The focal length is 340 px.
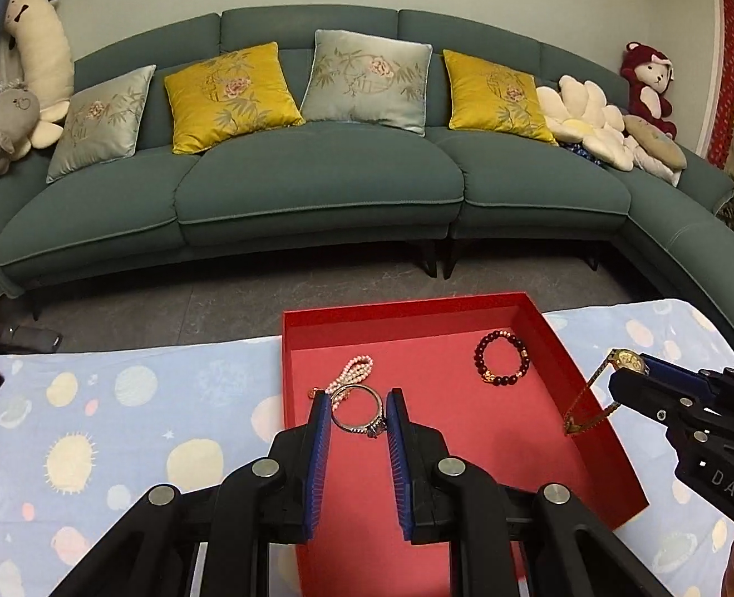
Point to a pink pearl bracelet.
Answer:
(354, 375)

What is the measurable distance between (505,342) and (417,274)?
2.463 feet

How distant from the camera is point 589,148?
39.99 inches

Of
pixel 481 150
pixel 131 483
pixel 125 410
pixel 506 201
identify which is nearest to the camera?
pixel 131 483

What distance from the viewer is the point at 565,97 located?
113.5cm

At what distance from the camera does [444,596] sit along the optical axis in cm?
15.7

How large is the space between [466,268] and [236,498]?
1.122 meters

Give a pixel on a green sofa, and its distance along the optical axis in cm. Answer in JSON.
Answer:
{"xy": [315, 177], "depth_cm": 75.1}

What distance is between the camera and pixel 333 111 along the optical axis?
3.315 ft

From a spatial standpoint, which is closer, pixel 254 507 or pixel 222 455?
pixel 254 507

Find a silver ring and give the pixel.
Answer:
[359,416]

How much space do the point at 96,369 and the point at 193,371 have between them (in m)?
0.124

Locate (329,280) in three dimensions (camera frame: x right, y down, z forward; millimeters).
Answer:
(-112, -55, 1038)

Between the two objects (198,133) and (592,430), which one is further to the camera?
(198,133)

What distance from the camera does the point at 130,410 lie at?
0.249m

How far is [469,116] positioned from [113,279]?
1.389m

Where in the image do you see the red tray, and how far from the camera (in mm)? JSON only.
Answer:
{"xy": [571, 366], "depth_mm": 258}

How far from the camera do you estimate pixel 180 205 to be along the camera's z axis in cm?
70.1

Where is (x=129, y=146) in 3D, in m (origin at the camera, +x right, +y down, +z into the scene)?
(-0.762, -0.504, 0.843)

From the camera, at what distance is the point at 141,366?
0.287 metres

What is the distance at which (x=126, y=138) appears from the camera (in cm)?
83.3

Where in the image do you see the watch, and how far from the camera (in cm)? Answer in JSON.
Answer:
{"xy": [590, 400], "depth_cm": 23.2}

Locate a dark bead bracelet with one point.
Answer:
[502, 358]
